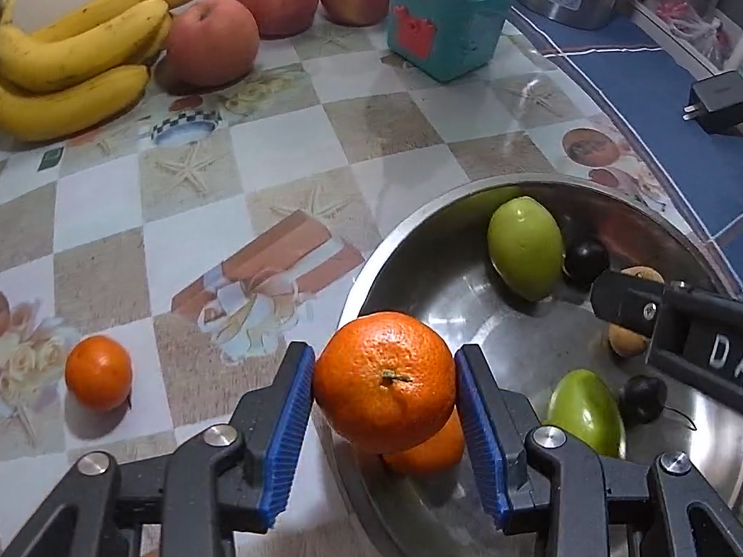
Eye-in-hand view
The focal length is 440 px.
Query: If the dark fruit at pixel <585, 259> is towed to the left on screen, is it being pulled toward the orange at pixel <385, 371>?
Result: Yes
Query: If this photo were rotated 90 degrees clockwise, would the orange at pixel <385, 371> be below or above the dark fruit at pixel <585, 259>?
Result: Above
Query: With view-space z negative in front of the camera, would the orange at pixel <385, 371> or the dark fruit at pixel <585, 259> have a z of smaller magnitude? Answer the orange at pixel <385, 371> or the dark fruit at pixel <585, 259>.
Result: The orange
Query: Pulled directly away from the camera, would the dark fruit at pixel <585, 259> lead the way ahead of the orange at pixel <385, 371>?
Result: Yes
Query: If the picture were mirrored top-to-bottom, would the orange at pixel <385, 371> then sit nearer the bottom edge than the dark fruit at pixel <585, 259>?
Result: No
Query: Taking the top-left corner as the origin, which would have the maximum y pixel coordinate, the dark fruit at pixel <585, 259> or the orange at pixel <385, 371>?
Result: The orange
